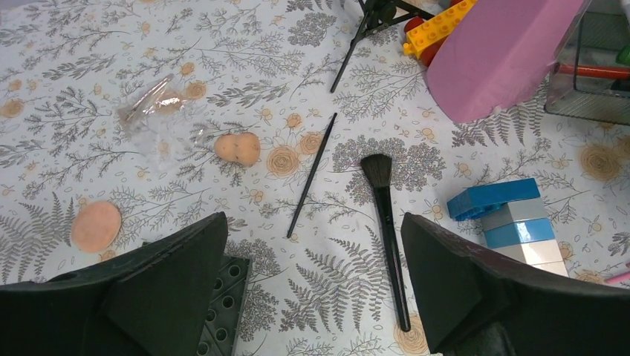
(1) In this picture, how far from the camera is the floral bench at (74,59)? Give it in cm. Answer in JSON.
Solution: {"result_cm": 46}
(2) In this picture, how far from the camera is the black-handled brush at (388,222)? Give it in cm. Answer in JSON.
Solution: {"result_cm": 35}
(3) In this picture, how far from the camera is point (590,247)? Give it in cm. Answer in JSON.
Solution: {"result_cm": 34}
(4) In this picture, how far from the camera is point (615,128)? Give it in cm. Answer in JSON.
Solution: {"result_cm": 37}
